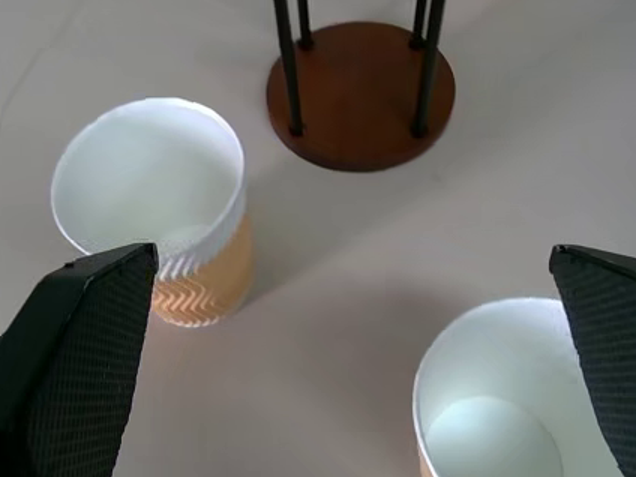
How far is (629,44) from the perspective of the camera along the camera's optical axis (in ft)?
1.094

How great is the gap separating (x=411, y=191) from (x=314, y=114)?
0.067m

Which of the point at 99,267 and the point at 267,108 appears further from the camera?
the point at 267,108

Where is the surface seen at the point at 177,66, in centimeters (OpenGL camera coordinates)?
(-8.4, 10.3, -34.7)

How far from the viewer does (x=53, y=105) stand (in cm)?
34.1

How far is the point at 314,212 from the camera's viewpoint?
30.2 cm

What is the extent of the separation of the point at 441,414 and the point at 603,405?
0.515 ft

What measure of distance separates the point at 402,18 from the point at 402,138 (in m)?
0.092

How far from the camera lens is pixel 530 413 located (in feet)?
0.787

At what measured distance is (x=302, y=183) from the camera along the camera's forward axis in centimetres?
31.0

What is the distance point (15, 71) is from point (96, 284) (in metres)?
0.341

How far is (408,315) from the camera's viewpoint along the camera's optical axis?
274 mm

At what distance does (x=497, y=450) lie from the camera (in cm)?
23.6

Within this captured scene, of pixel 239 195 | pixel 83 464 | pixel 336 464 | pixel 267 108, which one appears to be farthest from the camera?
pixel 267 108

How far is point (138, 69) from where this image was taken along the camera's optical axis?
34.9cm

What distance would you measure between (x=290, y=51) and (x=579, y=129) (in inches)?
6.25

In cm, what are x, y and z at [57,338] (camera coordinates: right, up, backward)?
(-2.9, -1.1, -6.5)

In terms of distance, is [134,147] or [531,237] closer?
[134,147]

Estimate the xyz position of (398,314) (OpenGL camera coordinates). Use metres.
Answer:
(0.037, -0.035, -0.275)

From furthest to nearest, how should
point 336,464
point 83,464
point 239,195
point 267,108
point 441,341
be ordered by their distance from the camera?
point 267,108 → point 336,464 → point 239,195 → point 441,341 → point 83,464

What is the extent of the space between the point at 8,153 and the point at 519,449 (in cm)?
30.2

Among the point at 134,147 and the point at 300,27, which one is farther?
the point at 300,27

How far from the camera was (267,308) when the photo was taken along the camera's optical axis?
279 mm
